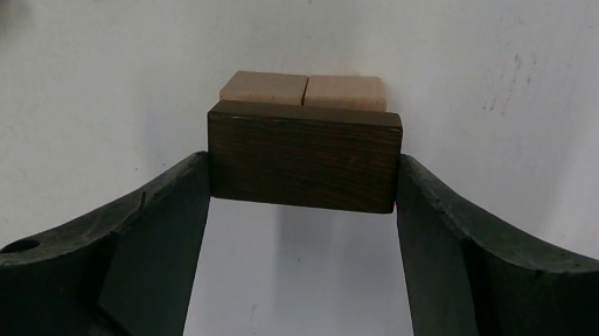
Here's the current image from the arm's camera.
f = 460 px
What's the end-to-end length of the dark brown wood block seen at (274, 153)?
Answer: 5.8 centimetres
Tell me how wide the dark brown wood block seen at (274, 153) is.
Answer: 3.1 centimetres
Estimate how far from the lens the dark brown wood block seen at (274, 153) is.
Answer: 14.1 centimetres
